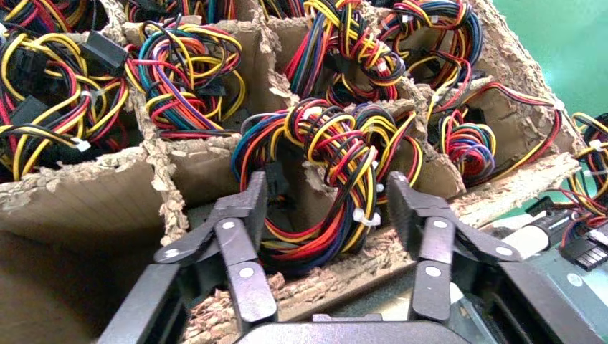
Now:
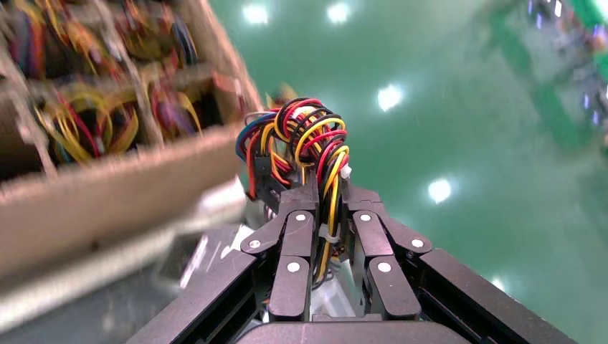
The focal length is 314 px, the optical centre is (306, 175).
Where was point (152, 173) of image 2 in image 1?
hidden
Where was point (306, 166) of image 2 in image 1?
moved
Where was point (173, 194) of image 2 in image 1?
hidden
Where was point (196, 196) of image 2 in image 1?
hidden
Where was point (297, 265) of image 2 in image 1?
on the gripper
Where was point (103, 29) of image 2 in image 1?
[366, 30]
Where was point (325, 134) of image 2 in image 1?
moved
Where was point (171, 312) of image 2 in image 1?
on the gripper
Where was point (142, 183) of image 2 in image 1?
hidden
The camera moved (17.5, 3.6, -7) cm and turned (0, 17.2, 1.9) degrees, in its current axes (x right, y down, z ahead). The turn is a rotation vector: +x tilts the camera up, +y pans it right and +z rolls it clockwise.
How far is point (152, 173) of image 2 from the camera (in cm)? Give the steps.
In image 1: hidden, so can't triangulate
Depth ≈ 28.2 cm
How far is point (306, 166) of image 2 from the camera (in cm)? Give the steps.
In image 1: it moved, so can't triangulate
Depth ≈ 15.0 cm
